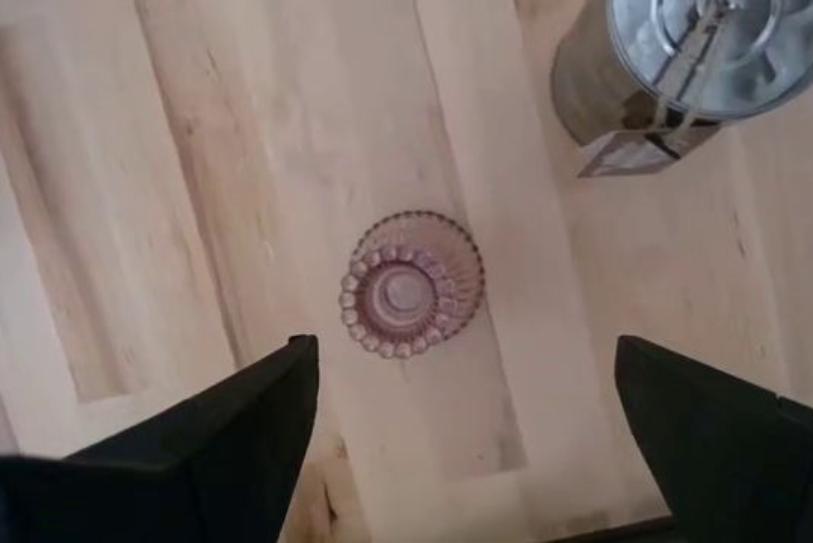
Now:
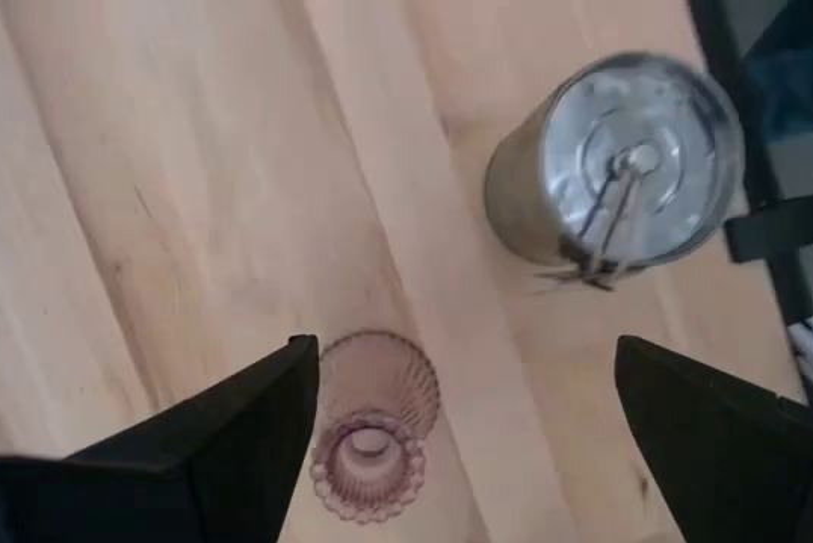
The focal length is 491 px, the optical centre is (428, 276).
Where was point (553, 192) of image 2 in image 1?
[623, 36]
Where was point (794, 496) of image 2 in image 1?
on the gripper
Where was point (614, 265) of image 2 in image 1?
[682, 113]
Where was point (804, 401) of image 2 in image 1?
out of view
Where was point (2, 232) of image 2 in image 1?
[92, 87]
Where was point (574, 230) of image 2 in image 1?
[646, 78]
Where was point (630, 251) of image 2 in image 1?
[705, 100]
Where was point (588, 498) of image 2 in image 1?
hidden
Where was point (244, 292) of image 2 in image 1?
[301, 162]
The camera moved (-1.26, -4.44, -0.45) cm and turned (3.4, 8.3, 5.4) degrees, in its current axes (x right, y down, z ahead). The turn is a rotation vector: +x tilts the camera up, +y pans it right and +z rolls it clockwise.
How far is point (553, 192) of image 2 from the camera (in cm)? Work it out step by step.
In image 1: (623, 36)
Lens distortion: small
Corrected for the turn = (623, 36) rotated by (-3.4, -8.3, -5.4) degrees = (521, 67)
Disparity in y = 67 - 192 = -125 px
Pixels from centre = 67 - 276 = -209 px
Depth = (focal length · move down - pixels from centre · move ahead) / disparity = (491 · (-4.44) - (-209) · (-0.45)) / (-125) = (-2180.04 - 94.05) / (-125) = -2274.09 / (-125) = 18.2 cm
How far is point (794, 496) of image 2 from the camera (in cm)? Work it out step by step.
In image 1: it moves with the camera, so can't triangulate
Depth ≈ 6.2 cm
